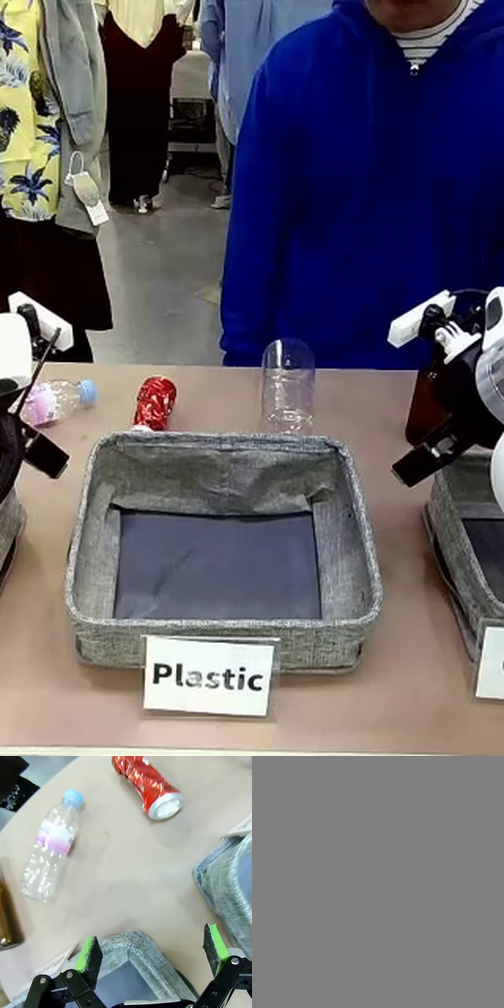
Input: Estimate how far from the lens the small labelled plastic bottle seen at (49, 845) is. In inches, please. Roughly is fine. Answer in a sentence.
Output: From the viewpoint of this photo, the small labelled plastic bottle seen at (49, 845) is 11 inches away.
Input: Estimate the distance from the camera to the red can seen at (147, 785). In inches, please. Roughly is fine. Answer in a sentence.
Output: In camera coordinates, the red can seen at (147, 785) has a depth of 9 inches.
Input: What's the z-distance of pixel (226, 915) from the camera? In inches, please. Roughly is fine. Answer in a sentence.
Output: Pixel (226, 915) lies at roughly 7 inches from the camera.
Input: the depth at pixel (3, 880)? In inches, please. Roughly is fine. Answer in a sentence.
Output: Looking through the camera, pixel (3, 880) is about 13 inches away.
Input: please estimate depth for pixel (205, 888)
In inches, please. Roughly is fine. Answer in a sentence.
Output: Along the camera's viewing axis, pixel (205, 888) is 9 inches out.
Input: Give me the depth of pixel (25, 823). In inches, please. Roughly is fine. Answer in a sentence.
Output: From the viewpoint of this photo, pixel (25, 823) is 13 inches away.
Input: Tell me how far it is between pixel (3, 880) and pixel (117, 811). In inches, please. Roughly is fine. Answer in a sentence.
Output: The distance separating pixel (3, 880) and pixel (117, 811) is roughly 10 inches.
Input: What's the depth to pixel (233, 779)? In inches, please. Roughly is fine. Answer in a sentence.
Output: Pixel (233, 779) is at a depth of 10 inches.
